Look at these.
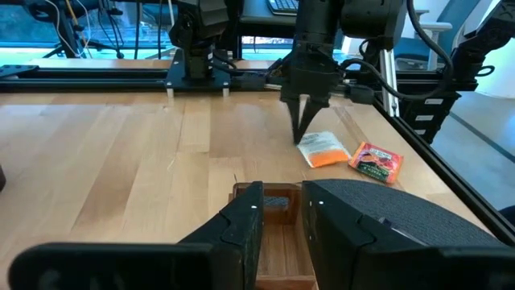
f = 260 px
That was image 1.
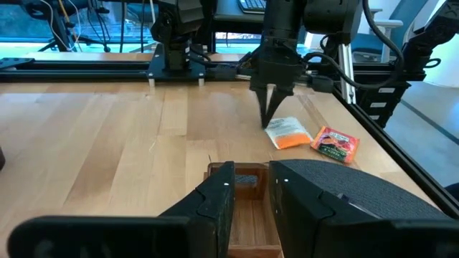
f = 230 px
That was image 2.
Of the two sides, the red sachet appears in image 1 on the right.
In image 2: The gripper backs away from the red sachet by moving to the left.
